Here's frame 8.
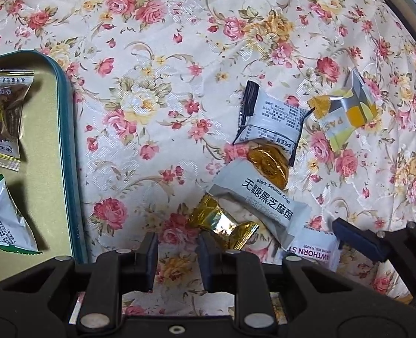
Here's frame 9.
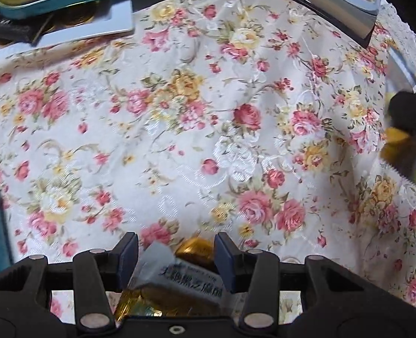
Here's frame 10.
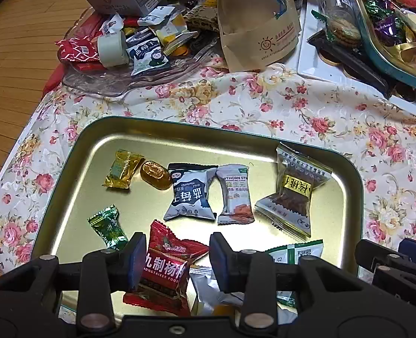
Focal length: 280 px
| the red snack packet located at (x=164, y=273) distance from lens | 0.223m |
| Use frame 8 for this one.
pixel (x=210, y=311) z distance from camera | 0.212m |
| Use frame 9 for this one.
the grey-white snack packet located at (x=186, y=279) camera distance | 0.181m |
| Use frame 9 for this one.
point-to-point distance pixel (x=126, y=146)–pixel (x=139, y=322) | 0.179m |
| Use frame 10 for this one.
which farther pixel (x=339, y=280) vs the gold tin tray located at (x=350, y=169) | the gold tin tray located at (x=350, y=169) |
